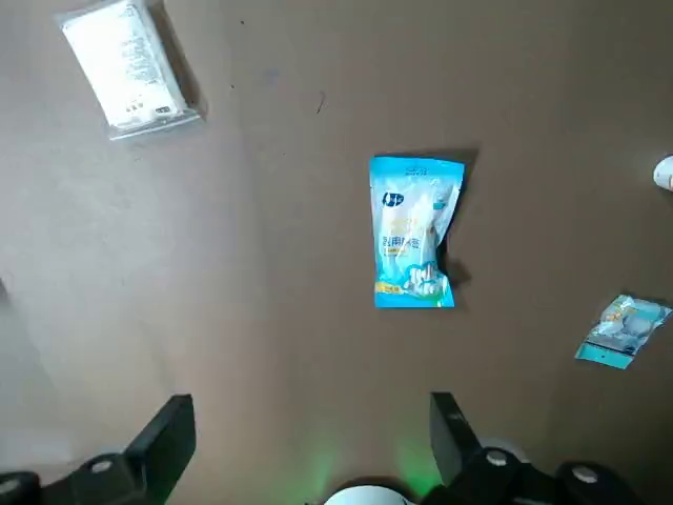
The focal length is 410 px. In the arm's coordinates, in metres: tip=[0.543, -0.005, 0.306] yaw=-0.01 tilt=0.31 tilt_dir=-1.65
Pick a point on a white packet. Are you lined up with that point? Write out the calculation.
White packet: pixel (113, 37)
Where the gripper would land: (335, 189)
Error right in the picture: about -0.192 m
Error up in the picture: about 0.143 m
Picture right, in the arm's axes = (cos(yaw), sin(yaw)) = (cos(-0.01), sin(-0.01)) = (1.000, -0.010)
Picture up, in the arm's axes = (-sin(yaw), cos(yaw)) = (0.010, 1.000)
Move = error right * picture right + error up * picture up = -0.192 * (1.000, -0.010) + 0.143 * (0.010, 1.000) = (-0.191, 0.145) m
New position = tip + move = (0.543, -0.005) + (-0.191, 0.145) = (0.352, 0.140) m
Distance to move = sqrt((-0.191)^2 + 0.145^2) = 0.240 m
Lined up (within 0.02 m)? 0.240 >= 0.02, so no
